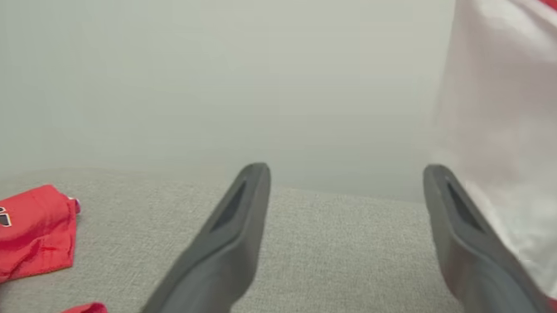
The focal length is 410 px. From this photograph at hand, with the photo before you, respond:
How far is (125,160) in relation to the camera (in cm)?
83.3

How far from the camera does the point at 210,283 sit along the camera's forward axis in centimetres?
7.5

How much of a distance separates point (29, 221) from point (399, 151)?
21.33 inches

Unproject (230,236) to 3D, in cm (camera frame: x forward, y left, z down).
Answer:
(8.2, 0.9, 1.6)

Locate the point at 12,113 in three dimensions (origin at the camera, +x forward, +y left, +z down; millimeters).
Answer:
(840, 489, -81)

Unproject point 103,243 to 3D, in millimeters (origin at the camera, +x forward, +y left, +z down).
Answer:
(355, 138, 70)

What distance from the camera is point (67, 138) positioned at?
0.840 meters

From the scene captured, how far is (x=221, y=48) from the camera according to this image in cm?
69.6

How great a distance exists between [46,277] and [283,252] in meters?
0.168

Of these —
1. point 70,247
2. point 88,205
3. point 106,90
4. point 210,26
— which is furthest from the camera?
point 106,90

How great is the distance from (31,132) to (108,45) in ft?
0.839

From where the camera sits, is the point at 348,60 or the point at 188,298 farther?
the point at 348,60

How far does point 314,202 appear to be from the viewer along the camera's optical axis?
42.8cm

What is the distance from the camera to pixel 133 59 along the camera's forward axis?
0.738 m

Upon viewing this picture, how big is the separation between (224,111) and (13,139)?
16.87 inches

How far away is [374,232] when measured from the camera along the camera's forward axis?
377 millimetres

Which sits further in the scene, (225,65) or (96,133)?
(96,133)

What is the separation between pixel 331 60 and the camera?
66.5cm

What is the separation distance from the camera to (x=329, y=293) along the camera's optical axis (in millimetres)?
298

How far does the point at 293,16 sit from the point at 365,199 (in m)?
0.352

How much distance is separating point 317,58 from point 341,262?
1.373 feet

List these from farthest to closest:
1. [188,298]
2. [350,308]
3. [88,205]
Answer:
[88,205] > [350,308] > [188,298]

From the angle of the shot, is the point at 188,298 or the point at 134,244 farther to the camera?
the point at 134,244
